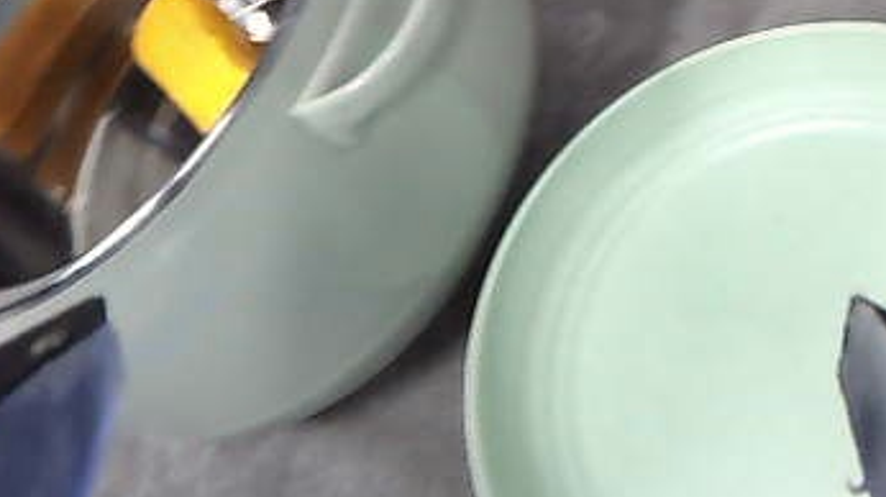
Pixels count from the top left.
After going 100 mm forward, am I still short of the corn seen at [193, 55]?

yes

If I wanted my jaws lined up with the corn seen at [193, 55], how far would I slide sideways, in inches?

left by 4.2 in

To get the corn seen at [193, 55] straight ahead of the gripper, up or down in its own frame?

down

